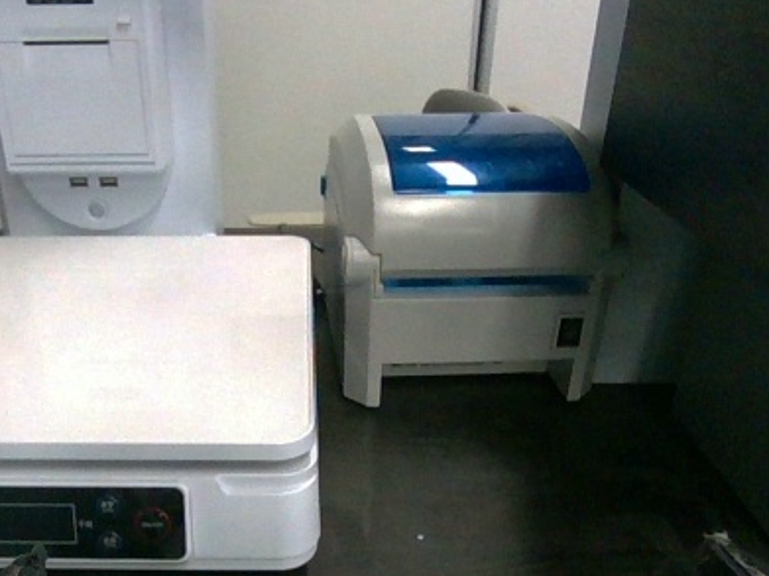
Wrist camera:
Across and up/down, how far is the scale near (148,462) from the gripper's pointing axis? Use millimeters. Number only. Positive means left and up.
78, -145
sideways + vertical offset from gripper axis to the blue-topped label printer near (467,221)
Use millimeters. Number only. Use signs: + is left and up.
-98, -86
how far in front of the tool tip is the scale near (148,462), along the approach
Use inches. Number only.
9.1
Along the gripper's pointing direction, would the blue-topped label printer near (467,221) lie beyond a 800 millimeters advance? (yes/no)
No.
